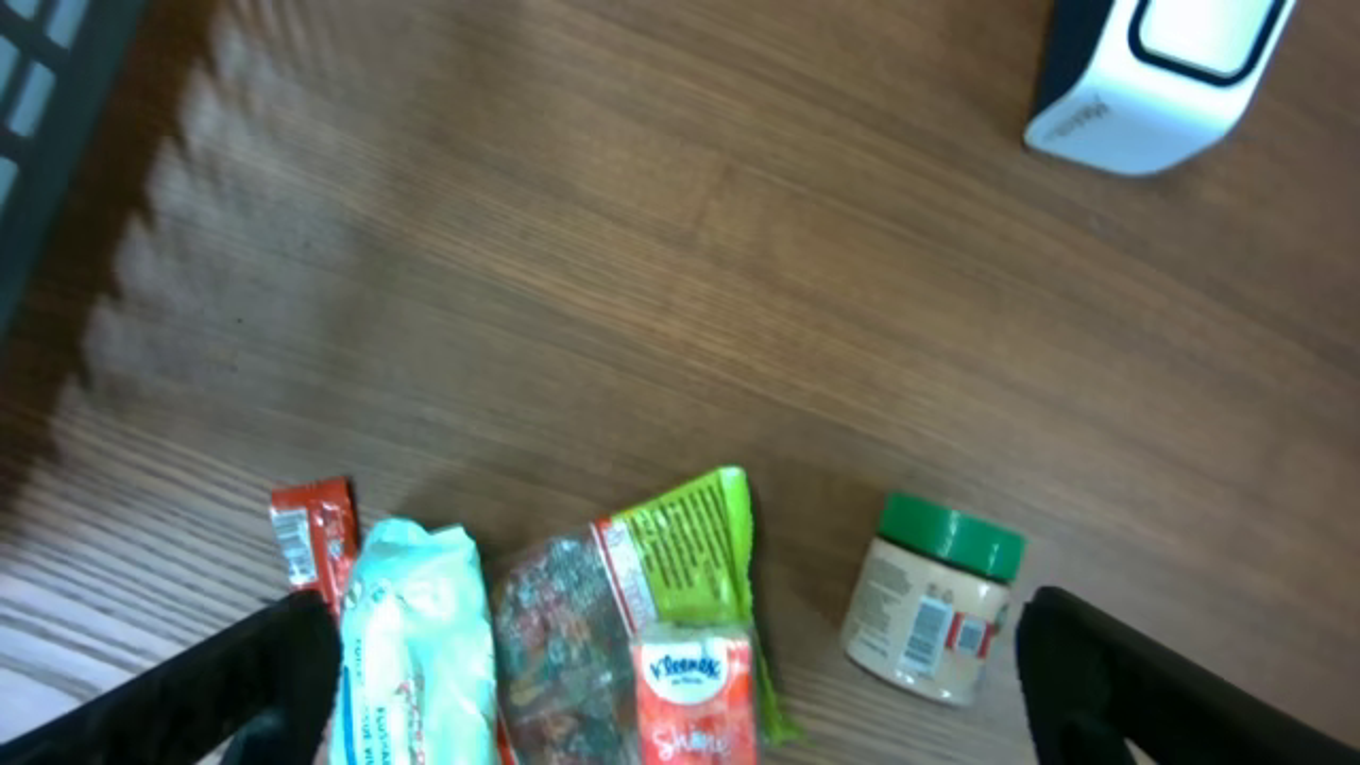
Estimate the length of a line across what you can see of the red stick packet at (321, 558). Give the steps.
Actual size ≈ 5.7 cm
Edge pixels: (306, 486), (332, 611)
Size in the image = √((332 - 306)² + (611 - 486)²) = 128 px
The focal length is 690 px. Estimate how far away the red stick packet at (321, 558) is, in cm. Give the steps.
Depth = focal length · actual size / size in the image = 690 · 5.7 / 128 = 30.7 cm
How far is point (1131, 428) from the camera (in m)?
0.396
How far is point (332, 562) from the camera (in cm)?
30.8
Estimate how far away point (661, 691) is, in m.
0.285
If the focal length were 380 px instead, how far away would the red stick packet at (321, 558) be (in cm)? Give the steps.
Depth = focal length · actual size / size in the image = 380 · 5.7 / 128 = 16.9 cm
